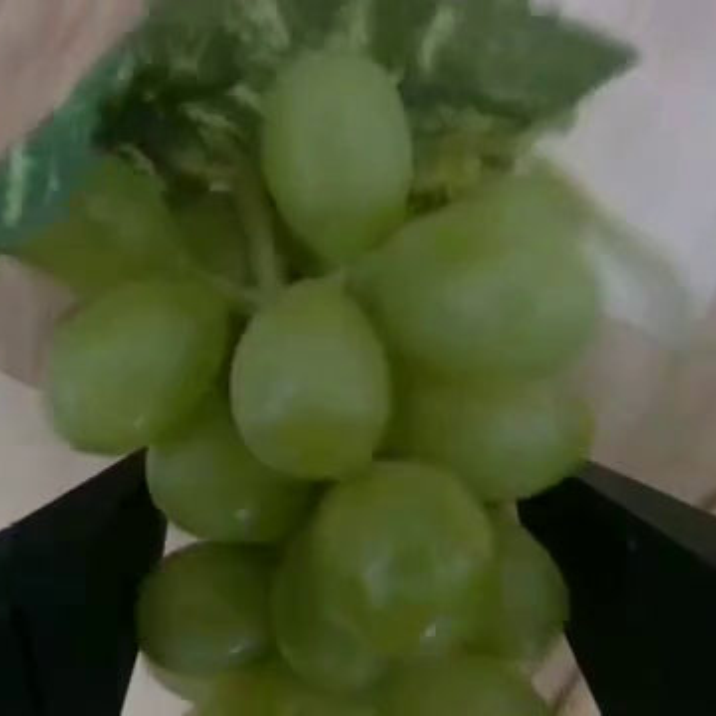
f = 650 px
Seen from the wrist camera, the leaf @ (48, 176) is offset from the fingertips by 1.6 inches to the left.
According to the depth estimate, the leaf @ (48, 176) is 3.2 inches from the camera.
